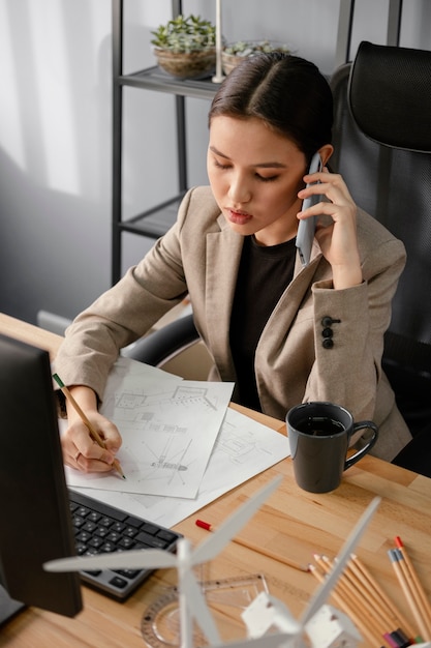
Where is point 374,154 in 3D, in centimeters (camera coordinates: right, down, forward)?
(29, -30, 155)

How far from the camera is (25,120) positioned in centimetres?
299

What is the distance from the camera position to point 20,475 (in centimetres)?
77

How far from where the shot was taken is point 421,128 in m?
1.46

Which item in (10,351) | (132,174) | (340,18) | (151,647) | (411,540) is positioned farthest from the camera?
(132,174)

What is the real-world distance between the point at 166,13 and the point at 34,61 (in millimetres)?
593

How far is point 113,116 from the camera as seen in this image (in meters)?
2.41

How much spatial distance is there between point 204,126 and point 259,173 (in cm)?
127

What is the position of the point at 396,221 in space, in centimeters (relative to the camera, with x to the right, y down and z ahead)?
(33, -19, 158)

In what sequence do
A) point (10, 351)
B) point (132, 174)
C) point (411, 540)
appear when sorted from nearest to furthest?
1. point (10, 351)
2. point (411, 540)
3. point (132, 174)

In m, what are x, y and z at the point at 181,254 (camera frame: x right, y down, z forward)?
(-0.06, -0.13, 1.62)

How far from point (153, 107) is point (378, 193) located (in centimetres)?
127

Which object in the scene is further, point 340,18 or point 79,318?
point 340,18

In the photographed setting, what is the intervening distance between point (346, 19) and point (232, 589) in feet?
4.59

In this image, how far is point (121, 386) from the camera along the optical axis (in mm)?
1416

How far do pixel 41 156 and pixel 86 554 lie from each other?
2232mm

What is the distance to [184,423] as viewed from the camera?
1301 mm

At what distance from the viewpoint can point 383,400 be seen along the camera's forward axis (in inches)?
60.9

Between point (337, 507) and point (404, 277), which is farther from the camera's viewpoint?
point (404, 277)

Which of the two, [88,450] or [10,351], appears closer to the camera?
[10,351]

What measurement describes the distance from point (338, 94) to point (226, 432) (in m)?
0.66

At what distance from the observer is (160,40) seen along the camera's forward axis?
7.23ft

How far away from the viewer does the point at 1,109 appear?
304 centimetres
